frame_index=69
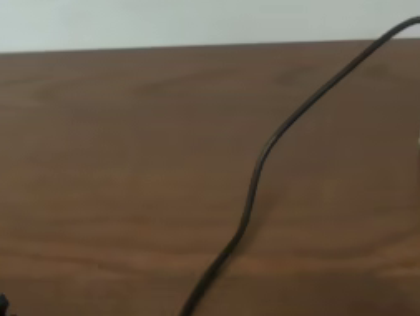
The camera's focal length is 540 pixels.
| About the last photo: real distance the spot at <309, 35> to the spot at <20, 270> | 15.9 in |
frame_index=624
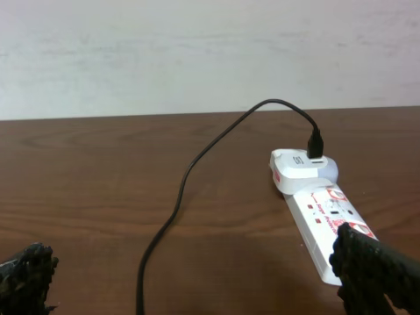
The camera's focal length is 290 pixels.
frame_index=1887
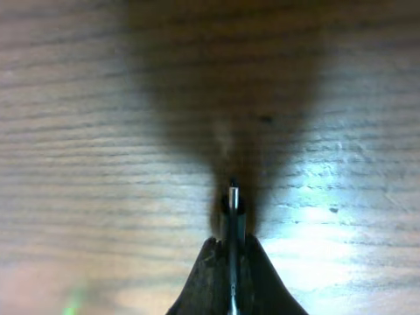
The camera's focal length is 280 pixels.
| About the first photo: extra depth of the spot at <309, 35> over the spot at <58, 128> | 4.4 in |
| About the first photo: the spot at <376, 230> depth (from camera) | 13.6 in |
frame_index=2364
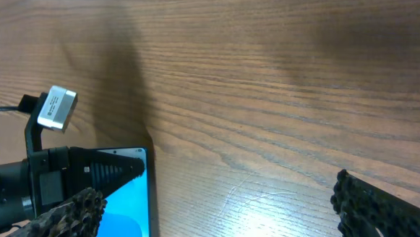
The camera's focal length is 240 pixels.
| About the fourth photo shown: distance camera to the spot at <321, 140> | 8.4 in |
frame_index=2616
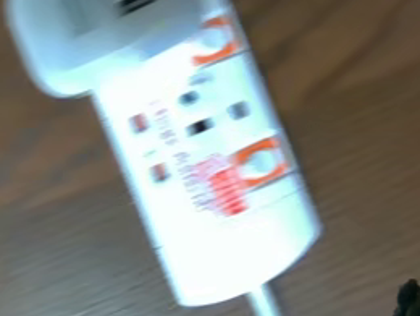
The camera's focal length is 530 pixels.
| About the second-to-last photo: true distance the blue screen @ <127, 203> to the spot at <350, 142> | 9.5 in |
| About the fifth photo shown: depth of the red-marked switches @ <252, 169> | 8.7 in |
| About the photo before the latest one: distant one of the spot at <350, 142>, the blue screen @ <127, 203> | the blue screen @ <127, 203> |
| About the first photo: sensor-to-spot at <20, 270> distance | 13.8 in |
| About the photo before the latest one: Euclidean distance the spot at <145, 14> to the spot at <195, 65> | 4.5 in |
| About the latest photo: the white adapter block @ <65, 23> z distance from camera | 7.0 in |
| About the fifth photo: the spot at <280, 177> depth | 8.9 in |
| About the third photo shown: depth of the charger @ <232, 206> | 3.4 in |
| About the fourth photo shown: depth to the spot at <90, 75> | 14.1 in |
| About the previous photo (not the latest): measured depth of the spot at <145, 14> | 12.5 in |
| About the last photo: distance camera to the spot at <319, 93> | 9.7 in |
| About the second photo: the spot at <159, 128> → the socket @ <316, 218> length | 13.6 in |
